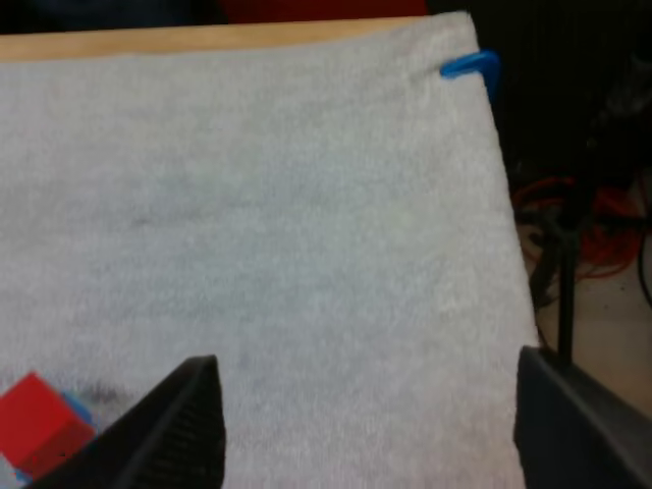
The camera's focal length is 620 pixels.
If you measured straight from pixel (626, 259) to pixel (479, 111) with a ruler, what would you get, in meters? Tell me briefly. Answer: The direct distance between pixel (626, 259) and pixel (479, 111) works out to 1.036 m.
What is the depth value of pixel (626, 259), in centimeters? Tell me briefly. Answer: The range from the camera to pixel (626, 259) is 143.0 cm.
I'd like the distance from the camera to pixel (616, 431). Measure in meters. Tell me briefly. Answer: From the viewpoint of this photo, pixel (616, 431) is 0.085 m away.
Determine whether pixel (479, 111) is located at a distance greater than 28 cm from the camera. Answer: yes
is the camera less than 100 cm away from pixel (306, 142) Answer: yes
